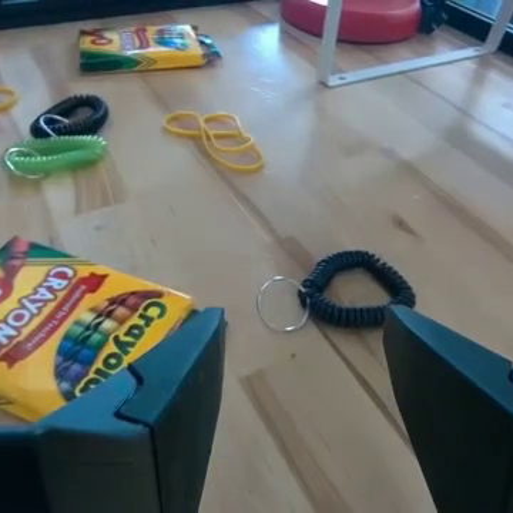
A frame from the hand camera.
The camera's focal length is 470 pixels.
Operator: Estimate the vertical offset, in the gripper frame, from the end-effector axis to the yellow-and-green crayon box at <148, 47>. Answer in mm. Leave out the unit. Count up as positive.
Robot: 82
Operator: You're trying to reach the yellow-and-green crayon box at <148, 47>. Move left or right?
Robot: left
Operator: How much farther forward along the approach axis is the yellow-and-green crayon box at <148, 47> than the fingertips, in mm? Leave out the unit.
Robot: 324
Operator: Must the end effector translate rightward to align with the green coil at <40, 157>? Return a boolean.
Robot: false
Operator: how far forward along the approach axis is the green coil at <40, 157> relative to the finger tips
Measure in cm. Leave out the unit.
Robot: 18.0
